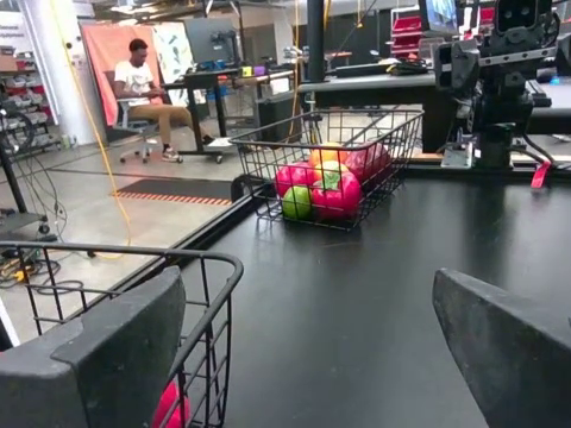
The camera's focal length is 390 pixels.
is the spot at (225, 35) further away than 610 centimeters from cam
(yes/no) No.
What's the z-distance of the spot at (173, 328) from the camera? 3.7 inches.
